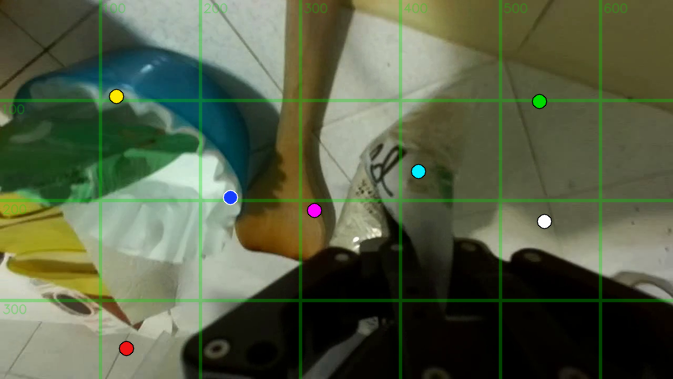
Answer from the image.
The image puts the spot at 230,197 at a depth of twenty centimetres.
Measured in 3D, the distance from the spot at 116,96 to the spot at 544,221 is twenty-six centimetres.
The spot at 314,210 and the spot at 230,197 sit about eight centimetres from each other.
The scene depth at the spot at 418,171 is fifteen centimetres.
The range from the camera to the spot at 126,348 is fifty-three centimetres.
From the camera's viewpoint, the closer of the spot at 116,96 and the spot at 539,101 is the spot at 116,96.
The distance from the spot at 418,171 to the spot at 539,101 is nine centimetres.
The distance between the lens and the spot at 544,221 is twenty-six centimetres.
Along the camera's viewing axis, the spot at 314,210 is twenty-six centimetres out.
